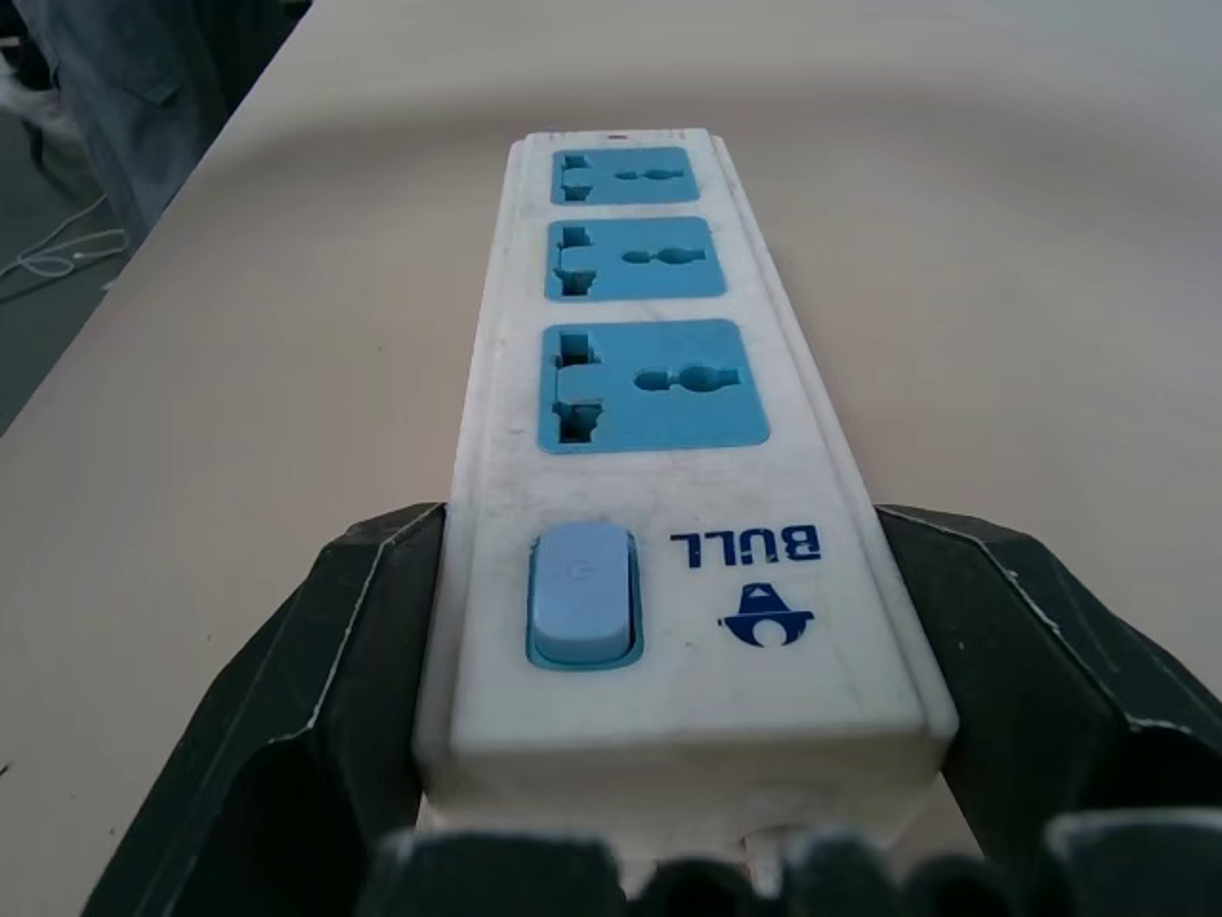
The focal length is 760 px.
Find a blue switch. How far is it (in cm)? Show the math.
Pixel: (583, 619)
Endpoints: (529, 596), (636, 596)
Apparent span = 636 - 529 = 107 px
Real span ≈ 1.1 cm
Distance = focal length * real span / apparent span = 760 * 1.1 / 107 = 7.8 cm
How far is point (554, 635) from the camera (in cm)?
7.6
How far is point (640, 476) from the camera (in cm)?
9.6
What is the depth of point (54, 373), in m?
0.179
